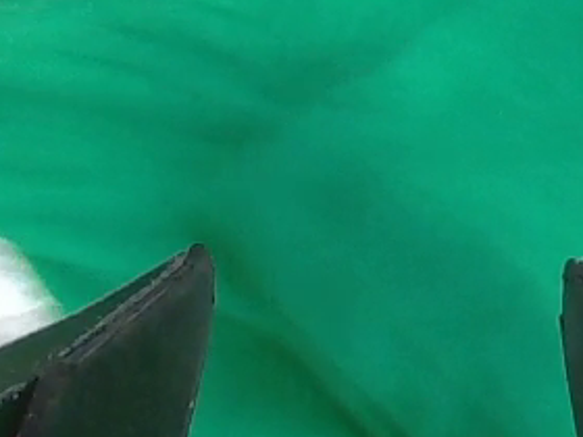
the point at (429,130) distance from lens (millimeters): 199
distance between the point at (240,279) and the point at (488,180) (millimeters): 66
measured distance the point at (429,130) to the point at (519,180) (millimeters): 27
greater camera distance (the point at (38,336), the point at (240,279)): point at (240,279)
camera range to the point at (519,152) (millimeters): 201
